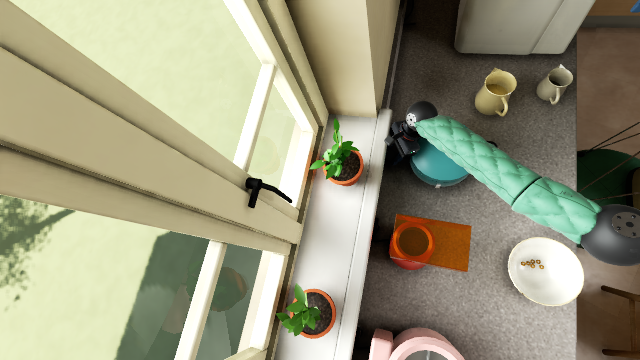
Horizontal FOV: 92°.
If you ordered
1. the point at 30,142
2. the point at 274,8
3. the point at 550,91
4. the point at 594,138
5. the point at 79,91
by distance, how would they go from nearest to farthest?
the point at 30,142 < the point at 79,91 < the point at 274,8 < the point at 550,91 < the point at 594,138

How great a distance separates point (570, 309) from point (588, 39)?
2.009m

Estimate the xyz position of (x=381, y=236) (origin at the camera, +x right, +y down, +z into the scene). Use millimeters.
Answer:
(206, 189, 1042)

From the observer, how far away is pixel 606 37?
2000mm

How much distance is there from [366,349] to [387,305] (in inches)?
5.72

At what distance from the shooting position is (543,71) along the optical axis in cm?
108.8

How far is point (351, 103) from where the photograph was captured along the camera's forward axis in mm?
944

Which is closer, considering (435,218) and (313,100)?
(313,100)

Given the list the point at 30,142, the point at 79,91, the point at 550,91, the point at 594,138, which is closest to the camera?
the point at 30,142

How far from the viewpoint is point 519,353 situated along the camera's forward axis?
868 mm

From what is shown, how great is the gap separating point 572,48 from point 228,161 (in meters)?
1.258

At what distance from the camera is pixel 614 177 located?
1.563 m

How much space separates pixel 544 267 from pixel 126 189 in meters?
1.070

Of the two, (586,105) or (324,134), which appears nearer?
(324,134)

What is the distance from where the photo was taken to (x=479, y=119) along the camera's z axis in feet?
3.568

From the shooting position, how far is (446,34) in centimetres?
121.5

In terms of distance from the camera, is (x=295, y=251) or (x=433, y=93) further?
(x=433, y=93)

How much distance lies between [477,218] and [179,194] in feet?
2.992

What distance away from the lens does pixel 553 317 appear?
876 mm

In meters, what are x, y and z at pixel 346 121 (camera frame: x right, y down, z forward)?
(0.087, -0.191, 1.017)

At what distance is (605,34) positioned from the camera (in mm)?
2007

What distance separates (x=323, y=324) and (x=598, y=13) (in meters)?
2.434

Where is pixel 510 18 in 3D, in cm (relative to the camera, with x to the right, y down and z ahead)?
(60.0, -50.9, 97.9)
